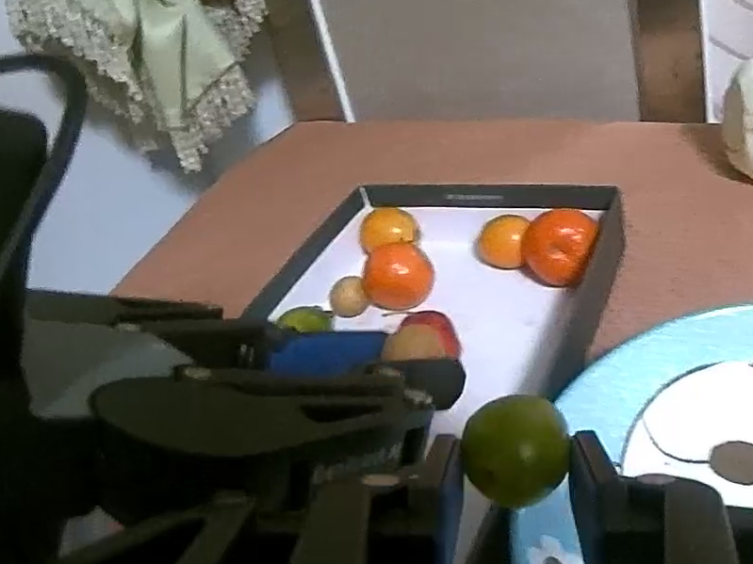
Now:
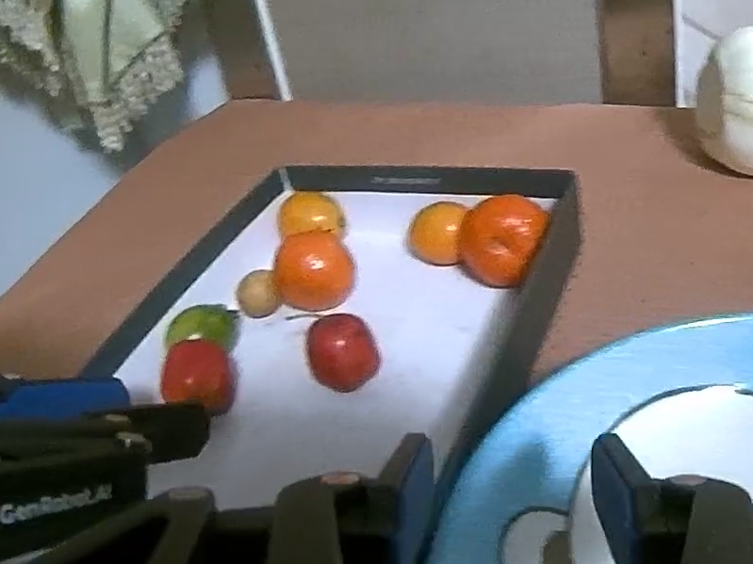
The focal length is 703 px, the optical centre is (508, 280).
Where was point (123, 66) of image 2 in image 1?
[199, 93]
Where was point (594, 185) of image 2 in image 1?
[635, 197]
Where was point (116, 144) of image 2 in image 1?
[195, 165]
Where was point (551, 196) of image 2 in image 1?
[600, 208]
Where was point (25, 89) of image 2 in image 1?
[103, 116]
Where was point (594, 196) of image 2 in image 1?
[635, 207]
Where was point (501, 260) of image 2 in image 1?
[559, 263]
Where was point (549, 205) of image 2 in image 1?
[598, 216]
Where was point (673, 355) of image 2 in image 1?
[703, 337]
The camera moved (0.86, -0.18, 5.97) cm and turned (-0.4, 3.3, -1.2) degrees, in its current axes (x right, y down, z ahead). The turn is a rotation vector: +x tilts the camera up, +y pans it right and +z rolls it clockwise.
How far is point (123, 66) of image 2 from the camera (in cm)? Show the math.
Same point in image 1: (199, 93)
Lens distortion: too large to triangulate
Depth ≈ 49.0 cm
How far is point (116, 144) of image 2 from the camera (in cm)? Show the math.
Same point in image 1: (195, 165)
Lens distortion: too large to triangulate
Depth ≈ 50.4 cm
